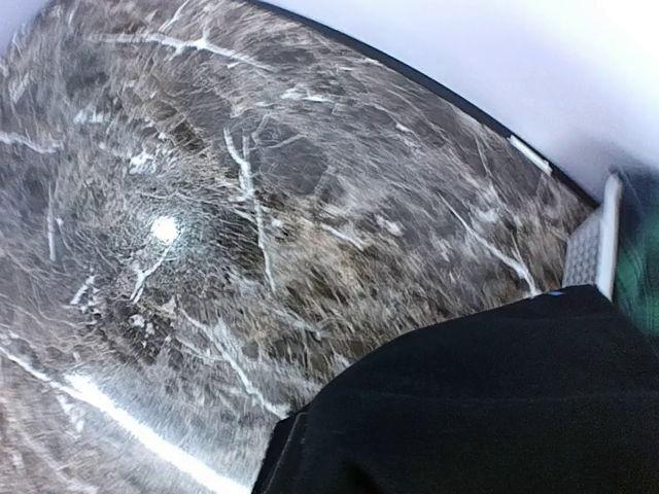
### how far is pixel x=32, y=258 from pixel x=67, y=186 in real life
9 centimetres

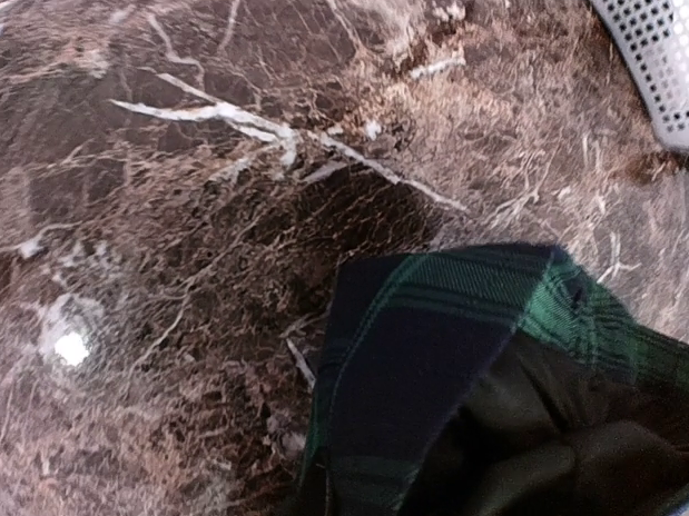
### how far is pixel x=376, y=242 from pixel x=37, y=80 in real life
17 centimetres

